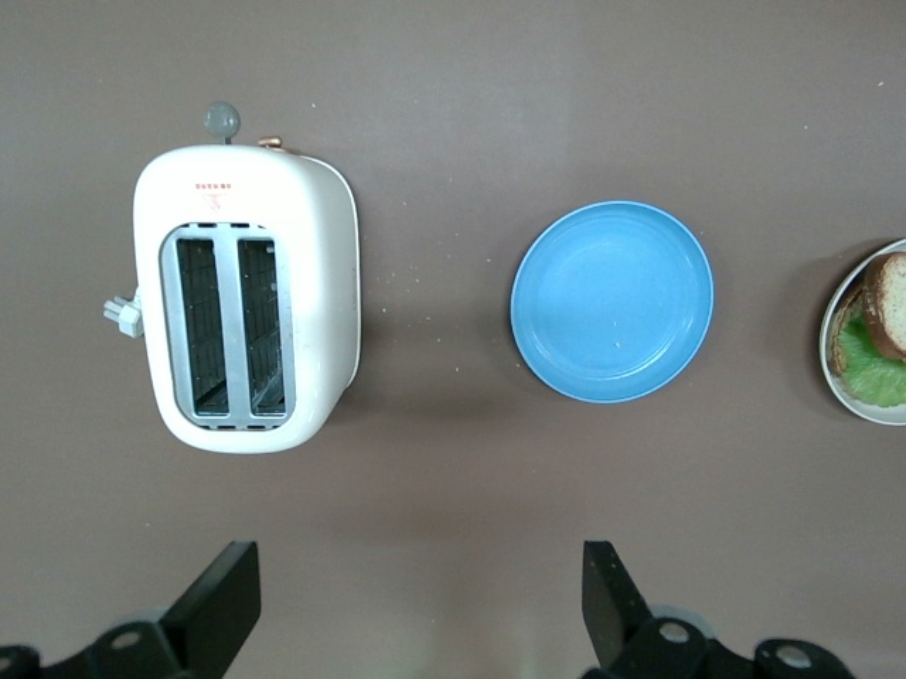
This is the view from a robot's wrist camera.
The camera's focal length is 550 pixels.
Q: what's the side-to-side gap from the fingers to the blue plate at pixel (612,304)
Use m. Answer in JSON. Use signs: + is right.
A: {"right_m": 0.164}
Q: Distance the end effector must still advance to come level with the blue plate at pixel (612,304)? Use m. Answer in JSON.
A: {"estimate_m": 0.393}
